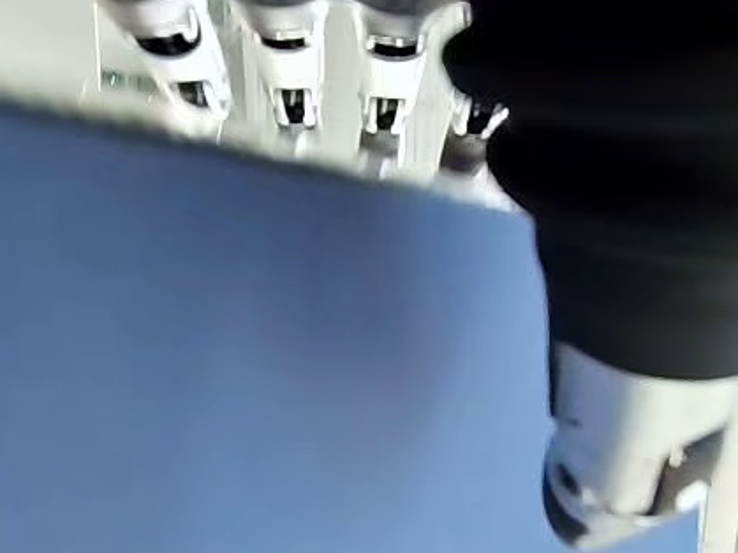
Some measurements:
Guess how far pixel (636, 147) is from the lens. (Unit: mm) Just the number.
48

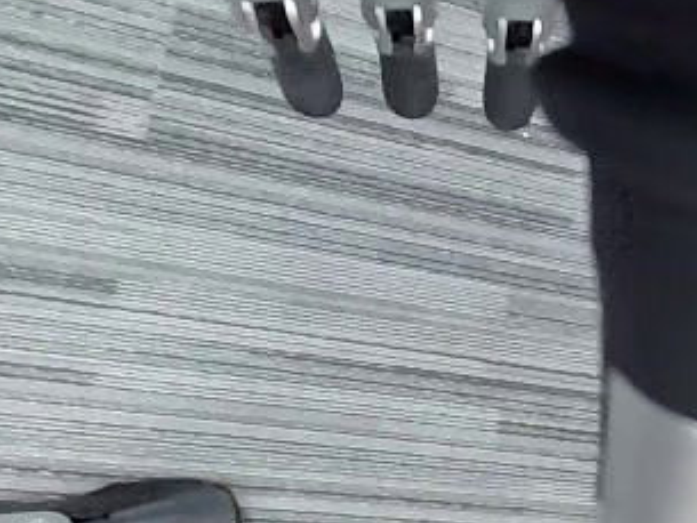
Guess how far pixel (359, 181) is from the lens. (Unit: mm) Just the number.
635

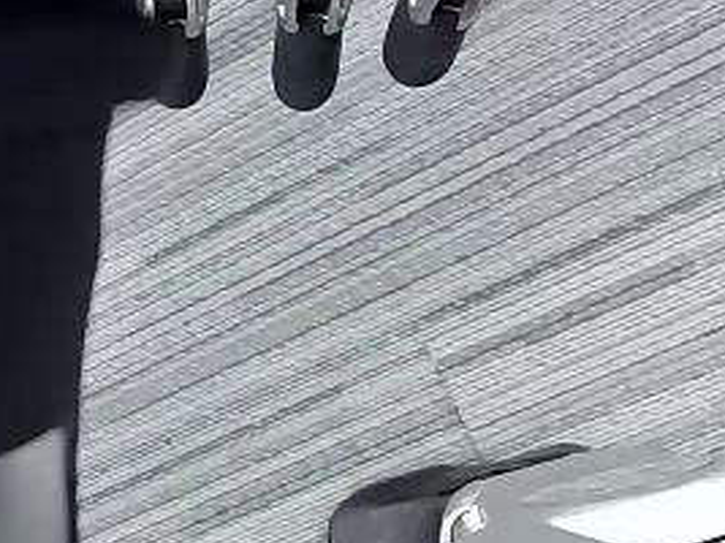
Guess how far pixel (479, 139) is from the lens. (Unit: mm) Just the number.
649

